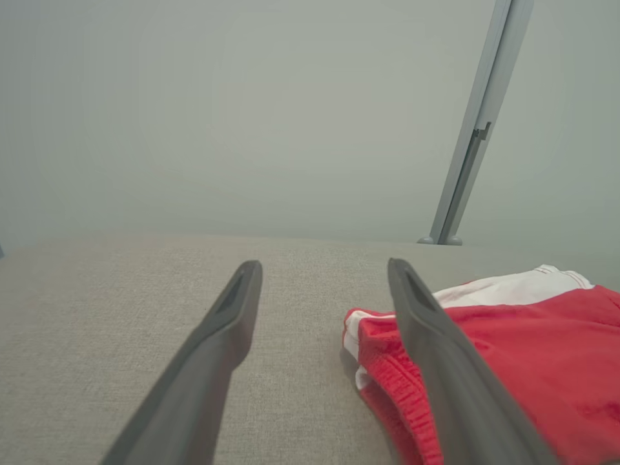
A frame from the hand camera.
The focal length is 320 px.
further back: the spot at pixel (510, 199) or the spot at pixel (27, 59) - the spot at pixel (510, 199)
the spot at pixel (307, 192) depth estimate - 26.9 inches
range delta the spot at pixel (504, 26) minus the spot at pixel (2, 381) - 14.1 inches
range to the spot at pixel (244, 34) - 21.7 inches
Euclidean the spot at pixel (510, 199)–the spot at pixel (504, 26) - 14.2 inches
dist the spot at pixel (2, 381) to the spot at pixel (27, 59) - 22.9 inches
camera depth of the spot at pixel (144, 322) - 10.2 inches
